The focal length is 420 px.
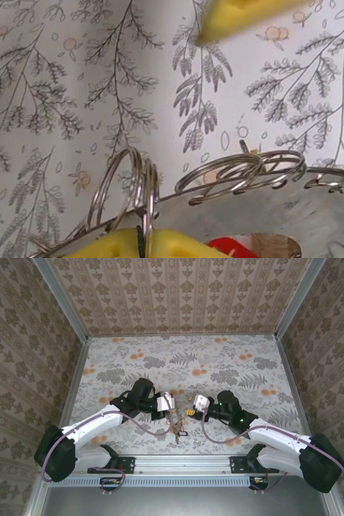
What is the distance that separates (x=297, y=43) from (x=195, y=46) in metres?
0.062

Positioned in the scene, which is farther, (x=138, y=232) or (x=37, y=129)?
(x=37, y=129)

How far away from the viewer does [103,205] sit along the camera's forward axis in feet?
0.761

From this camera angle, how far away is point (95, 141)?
0.248 metres

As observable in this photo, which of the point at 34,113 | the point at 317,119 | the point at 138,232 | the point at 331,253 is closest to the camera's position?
the point at 138,232

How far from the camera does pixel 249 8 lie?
3.36 inches

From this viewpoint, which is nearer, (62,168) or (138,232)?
(138,232)

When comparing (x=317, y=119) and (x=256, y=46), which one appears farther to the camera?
(x=256, y=46)

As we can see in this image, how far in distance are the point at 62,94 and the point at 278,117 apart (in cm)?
13.3

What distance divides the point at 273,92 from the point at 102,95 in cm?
10.3

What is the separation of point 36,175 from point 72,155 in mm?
25

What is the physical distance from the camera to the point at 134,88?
259 mm

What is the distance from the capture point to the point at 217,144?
24.0 centimetres

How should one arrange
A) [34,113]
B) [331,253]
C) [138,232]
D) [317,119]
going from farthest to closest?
1. [34,113]
2. [317,119]
3. [331,253]
4. [138,232]

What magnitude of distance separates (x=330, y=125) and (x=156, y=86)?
10.1cm

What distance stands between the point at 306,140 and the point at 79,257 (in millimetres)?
183

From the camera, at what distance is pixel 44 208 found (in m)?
0.236

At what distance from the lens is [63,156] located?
0.247 metres

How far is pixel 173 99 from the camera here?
254 mm

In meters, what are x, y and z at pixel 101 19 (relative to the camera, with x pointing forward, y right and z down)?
(0.283, -0.049, -0.076)

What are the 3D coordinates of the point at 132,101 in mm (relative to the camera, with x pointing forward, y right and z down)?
(256, -24, -17)

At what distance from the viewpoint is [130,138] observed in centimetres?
24.7

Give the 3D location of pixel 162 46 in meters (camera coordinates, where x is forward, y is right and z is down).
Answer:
(0.269, -0.006, -0.053)
